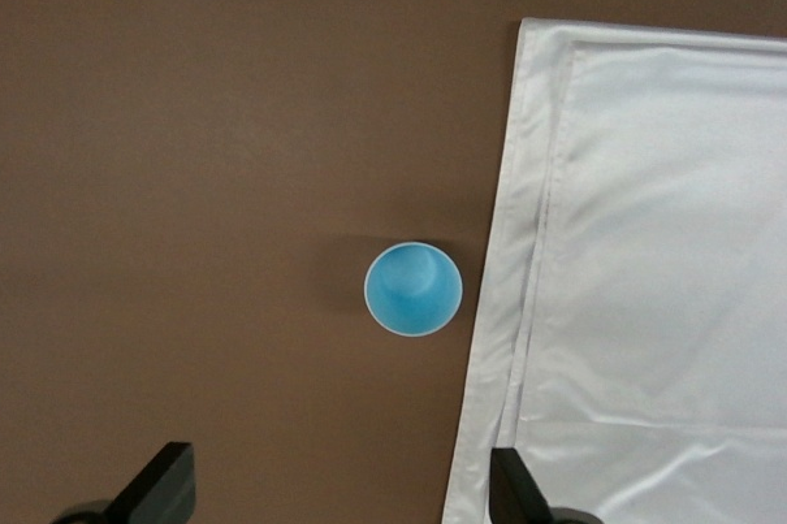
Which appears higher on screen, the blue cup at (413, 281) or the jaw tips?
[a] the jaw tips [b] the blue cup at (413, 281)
b
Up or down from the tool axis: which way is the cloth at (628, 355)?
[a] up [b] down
b
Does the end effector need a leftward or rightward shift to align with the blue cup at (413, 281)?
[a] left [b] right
b
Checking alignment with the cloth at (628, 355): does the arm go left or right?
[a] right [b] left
a
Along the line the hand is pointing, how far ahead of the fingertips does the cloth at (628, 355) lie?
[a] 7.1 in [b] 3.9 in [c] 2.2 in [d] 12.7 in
d
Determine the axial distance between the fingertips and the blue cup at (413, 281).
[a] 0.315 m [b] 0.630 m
a
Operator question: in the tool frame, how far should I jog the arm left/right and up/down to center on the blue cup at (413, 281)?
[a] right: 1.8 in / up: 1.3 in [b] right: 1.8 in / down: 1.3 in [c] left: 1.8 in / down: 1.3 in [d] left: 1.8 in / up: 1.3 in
a
